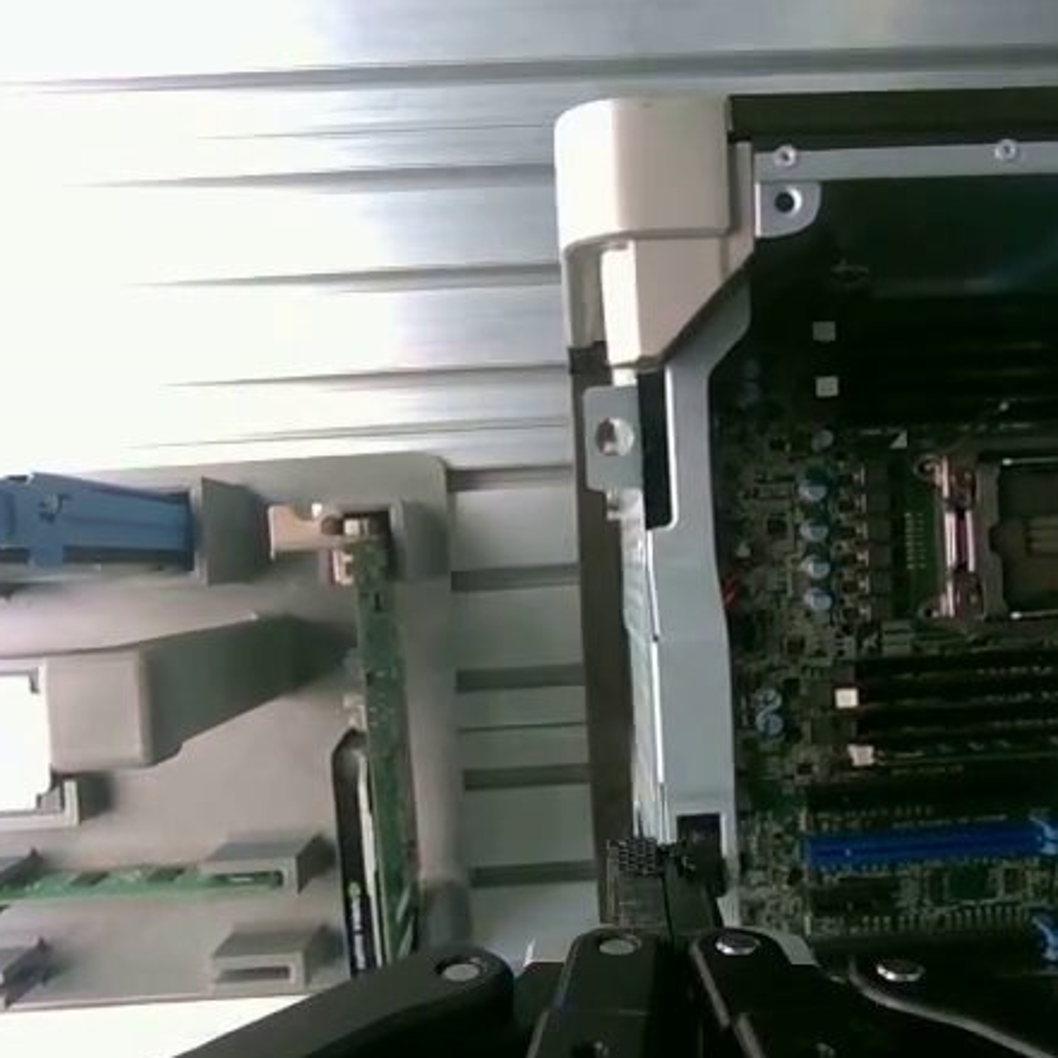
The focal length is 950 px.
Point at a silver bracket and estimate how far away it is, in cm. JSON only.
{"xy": [610, 409], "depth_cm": 22.2}
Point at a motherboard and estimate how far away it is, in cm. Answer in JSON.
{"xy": [1054, 545], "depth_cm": 36.0}
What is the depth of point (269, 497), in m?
0.367
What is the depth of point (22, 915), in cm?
36.6
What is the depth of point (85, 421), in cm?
37.0
